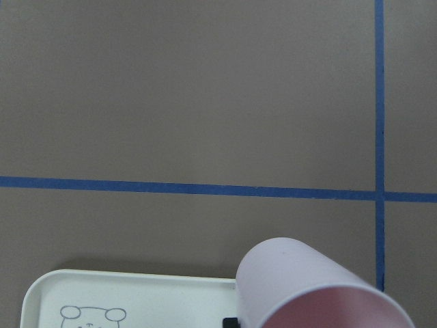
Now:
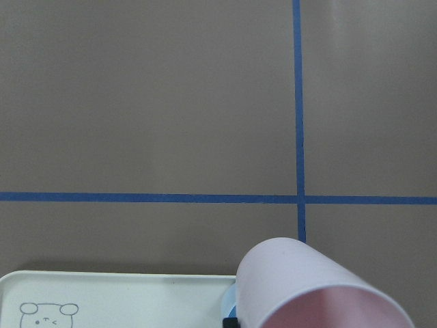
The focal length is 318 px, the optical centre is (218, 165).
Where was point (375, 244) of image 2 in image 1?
out of view
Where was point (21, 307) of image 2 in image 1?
[62, 311]
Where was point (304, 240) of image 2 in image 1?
[383, 242]
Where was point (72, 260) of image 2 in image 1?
[119, 258]
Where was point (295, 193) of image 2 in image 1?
[373, 189]
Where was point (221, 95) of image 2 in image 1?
[290, 71]
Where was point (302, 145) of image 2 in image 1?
[382, 132]
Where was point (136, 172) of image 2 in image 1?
[192, 159]
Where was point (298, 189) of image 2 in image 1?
[377, 184]
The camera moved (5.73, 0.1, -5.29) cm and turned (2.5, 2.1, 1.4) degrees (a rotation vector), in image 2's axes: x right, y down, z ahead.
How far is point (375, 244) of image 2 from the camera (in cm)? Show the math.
Match in image 1: out of view, so can't triangulate
Depth by eye ~ 39.5 cm
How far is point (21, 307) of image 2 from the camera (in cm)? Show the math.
Match in image 1: (62, 311)
Lens distortion: small
Corrected for the turn = (62, 311) rotated by (-2.5, -2.1, -1.4) degrees = (48, 335)
Parallax in y = 335 - 307 = 28 px
Pixels from centre = 335 - 165 = 170 px
Depth = (focal length * move down - pixels from centre * move ahead) / parallax = (318 * 0.1 - 170 * (-5.29)) / 28 = (31.8 - (-899.3)) / 28 = 931.1 / 28 = 33.3 cm
